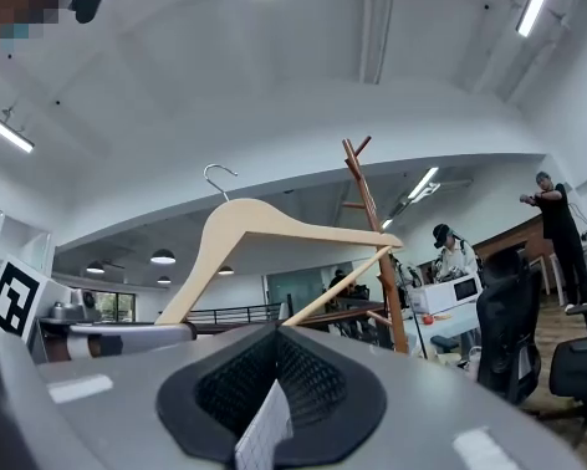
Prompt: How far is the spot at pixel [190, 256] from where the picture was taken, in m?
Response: 5.845 m

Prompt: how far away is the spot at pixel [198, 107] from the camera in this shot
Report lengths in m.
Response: 1.939 m

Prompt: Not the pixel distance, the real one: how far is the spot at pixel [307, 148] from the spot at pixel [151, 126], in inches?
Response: 85.4 in

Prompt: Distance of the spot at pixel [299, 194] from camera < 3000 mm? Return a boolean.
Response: false

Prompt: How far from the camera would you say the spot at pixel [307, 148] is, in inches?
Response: 66.2 in

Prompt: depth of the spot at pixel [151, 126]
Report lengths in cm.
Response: 193.0 cm

